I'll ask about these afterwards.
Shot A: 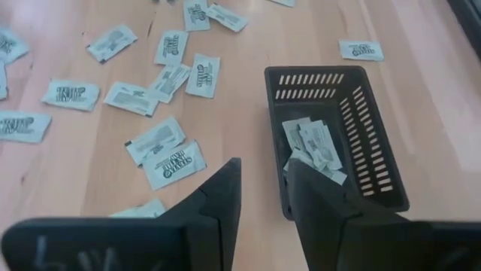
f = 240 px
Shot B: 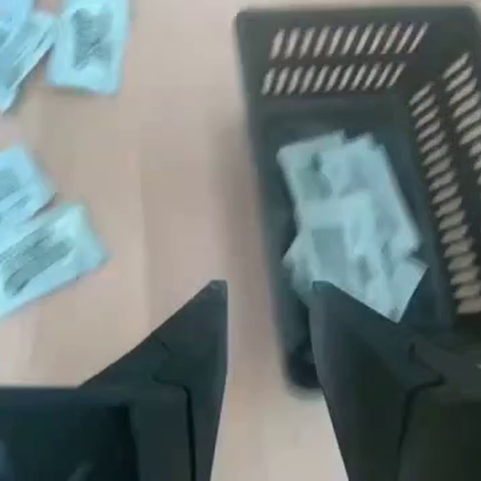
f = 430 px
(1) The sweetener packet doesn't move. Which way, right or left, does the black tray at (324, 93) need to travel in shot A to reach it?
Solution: left
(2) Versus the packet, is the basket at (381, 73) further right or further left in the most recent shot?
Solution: right
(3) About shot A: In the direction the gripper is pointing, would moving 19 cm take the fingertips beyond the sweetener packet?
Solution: yes
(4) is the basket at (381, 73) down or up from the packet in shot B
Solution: up
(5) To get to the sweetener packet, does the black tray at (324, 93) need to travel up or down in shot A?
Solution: down
